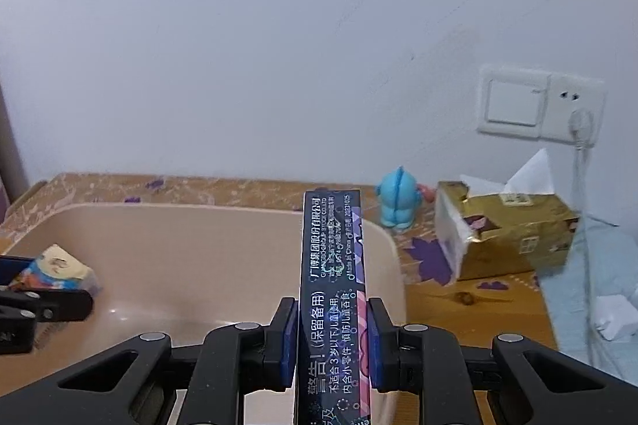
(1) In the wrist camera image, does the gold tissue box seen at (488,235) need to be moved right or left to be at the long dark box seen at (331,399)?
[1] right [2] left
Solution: 2
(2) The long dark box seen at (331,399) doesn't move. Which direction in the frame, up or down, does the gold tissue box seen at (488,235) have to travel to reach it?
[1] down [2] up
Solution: 1
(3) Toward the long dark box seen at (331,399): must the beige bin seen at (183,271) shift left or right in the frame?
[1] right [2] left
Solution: 1
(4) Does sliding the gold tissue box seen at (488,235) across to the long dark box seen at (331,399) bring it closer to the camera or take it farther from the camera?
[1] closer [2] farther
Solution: 1
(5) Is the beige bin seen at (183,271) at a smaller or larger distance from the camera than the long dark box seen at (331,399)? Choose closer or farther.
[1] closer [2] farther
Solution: 2
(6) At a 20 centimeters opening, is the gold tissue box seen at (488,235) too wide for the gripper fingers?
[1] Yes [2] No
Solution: 2
